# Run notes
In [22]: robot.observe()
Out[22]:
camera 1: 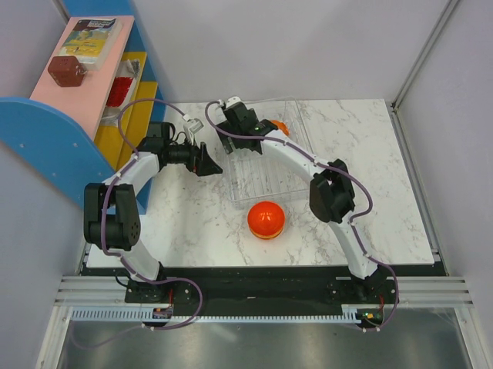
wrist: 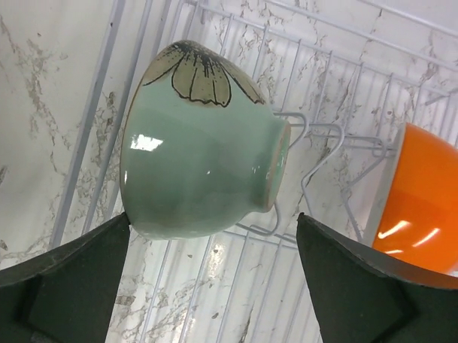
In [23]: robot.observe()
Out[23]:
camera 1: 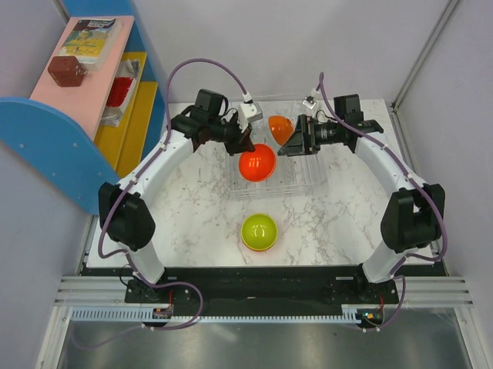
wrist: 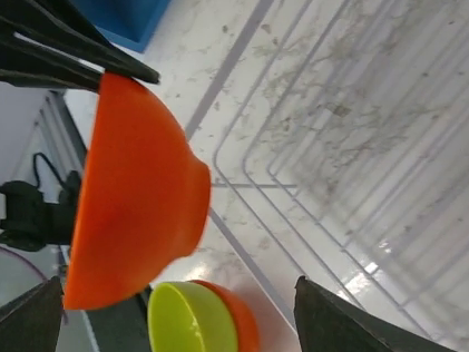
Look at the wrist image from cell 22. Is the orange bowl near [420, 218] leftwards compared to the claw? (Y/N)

N

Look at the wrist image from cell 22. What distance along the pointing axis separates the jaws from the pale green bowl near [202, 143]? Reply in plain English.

Around 1.5 centimetres to go.

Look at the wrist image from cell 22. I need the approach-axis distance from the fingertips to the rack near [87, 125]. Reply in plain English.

The rack near [87, 125]: 11.6 centimetres.

